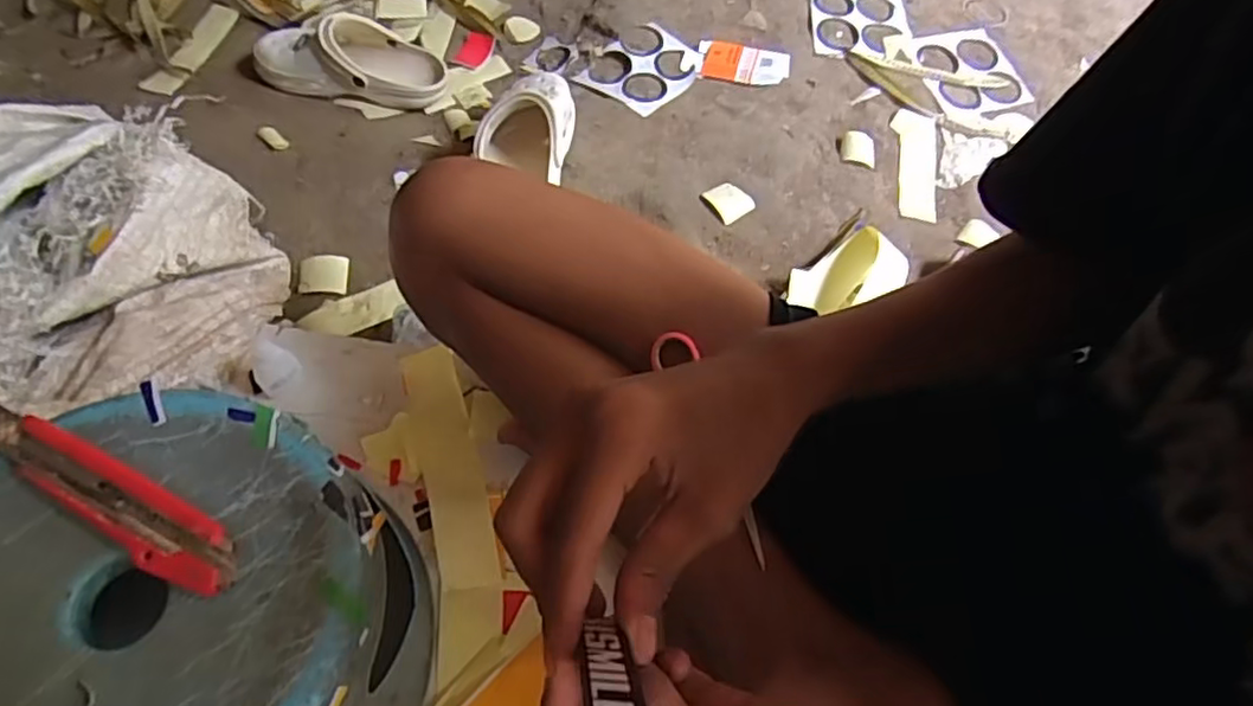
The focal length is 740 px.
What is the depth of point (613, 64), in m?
0.97
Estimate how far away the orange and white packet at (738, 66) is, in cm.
96.1
